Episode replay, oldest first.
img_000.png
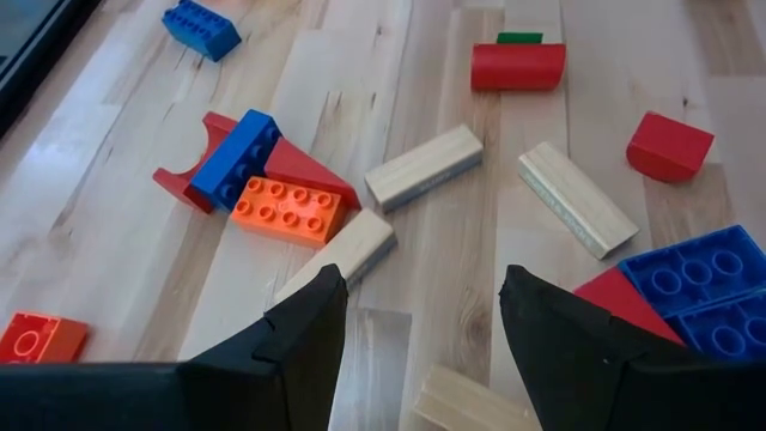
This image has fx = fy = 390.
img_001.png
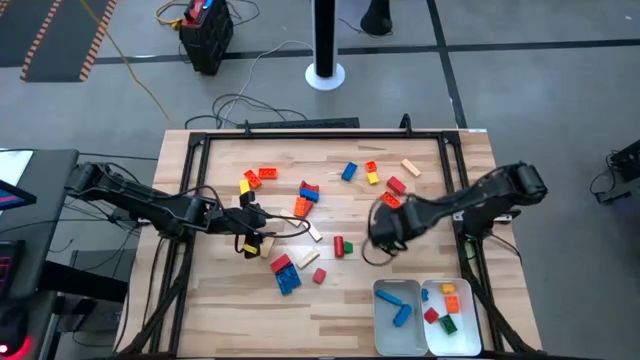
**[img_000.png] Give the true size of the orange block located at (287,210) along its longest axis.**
0.066 m.

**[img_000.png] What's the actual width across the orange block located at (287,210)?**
0.034 m.

